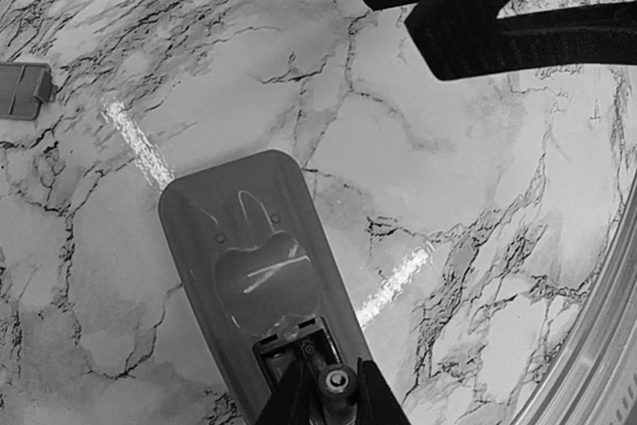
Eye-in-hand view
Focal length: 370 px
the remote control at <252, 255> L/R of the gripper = left
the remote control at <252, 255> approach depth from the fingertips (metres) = 0.025
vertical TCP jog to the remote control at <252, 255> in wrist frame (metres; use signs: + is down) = -0.025
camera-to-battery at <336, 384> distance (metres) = 0.085
